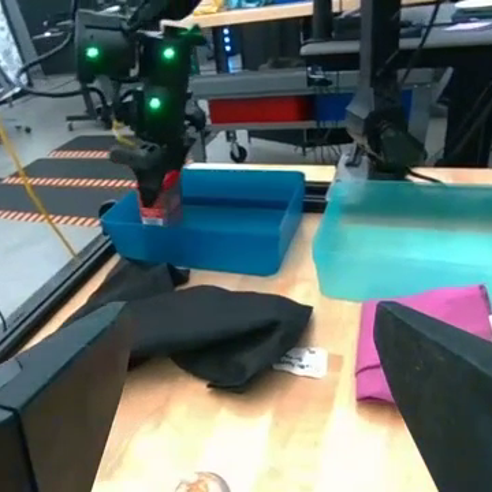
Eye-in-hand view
In this image, how far are the gripper's fingertips from the black cloth at (224, 332)?
I'd put it at 311 mm.

From the wrist camera view, how far is the purple cloth at (455, 305) from the fingertips?
The fingertips are 350 mm from the purple cloth at (455, 305).

